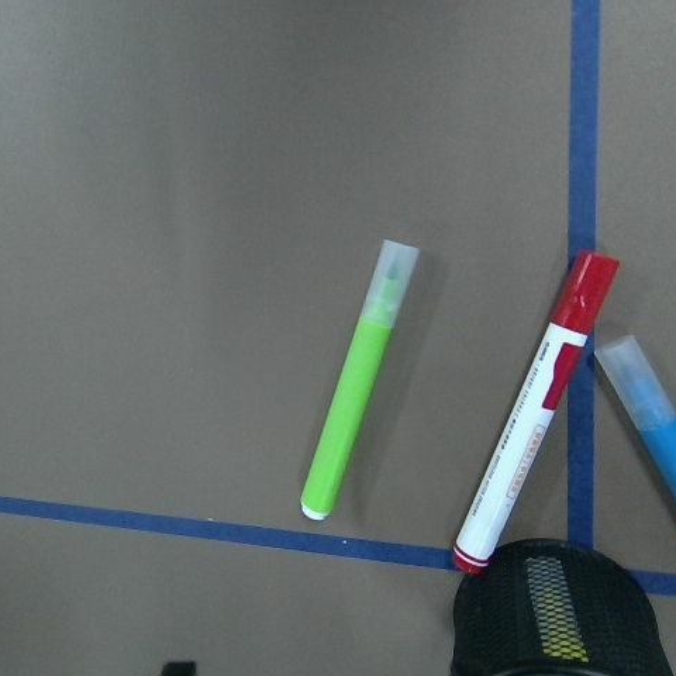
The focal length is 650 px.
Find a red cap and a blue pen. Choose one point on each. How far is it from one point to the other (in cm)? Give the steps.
Red cap: pixel (589, 282), depth: about 25.2 cm
Blue pen: pixel (669, 444), depth: about 25.1 cm
Gap in the image plane: about 7.0 cm
Depth gap = 25.2 - 25.1 = 0.1 cm
Distance = sqrt(gap in the image plane^2 + depth gap^2) = sqrt(7.0^2 + 0.1^2) = 7.0 cm
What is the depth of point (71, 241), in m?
0.340
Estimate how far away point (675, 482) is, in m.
0.254
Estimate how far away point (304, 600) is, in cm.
32.4
